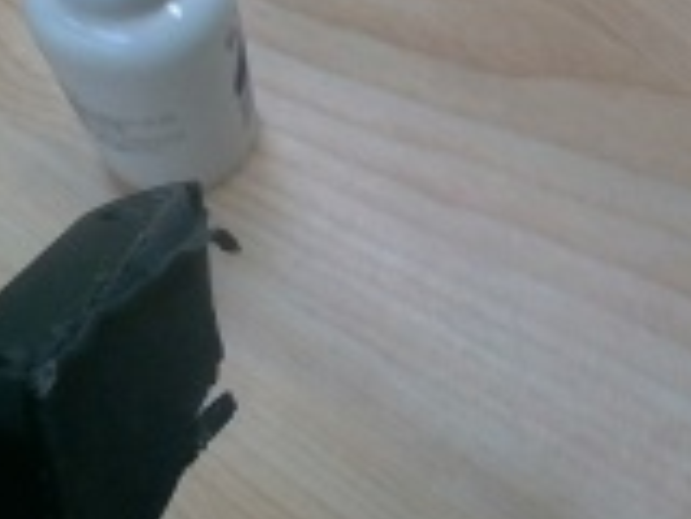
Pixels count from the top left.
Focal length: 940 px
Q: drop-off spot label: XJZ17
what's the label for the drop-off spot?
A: the drop-off spot label is XJZ17.
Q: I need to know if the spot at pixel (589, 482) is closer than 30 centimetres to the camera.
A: yep
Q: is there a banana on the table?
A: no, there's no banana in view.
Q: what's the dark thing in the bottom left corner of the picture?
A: a black, rough-edged gripper finger
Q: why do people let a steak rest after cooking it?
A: resting lets the juices settle back into the meat so it stays moist when you cut it.
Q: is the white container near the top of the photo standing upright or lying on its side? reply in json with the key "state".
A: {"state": "upright"}
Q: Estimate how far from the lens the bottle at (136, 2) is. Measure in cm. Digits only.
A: 13.2
